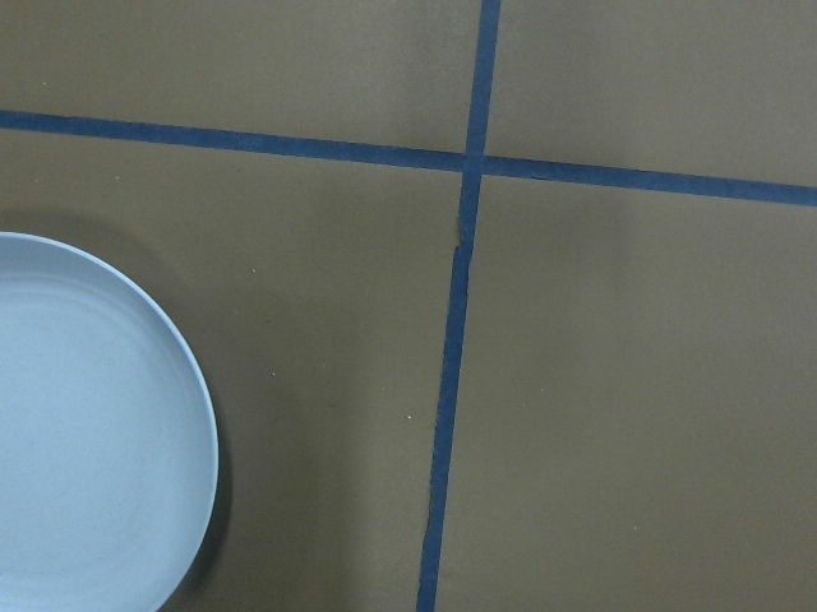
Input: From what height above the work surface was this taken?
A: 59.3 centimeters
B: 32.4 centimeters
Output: B
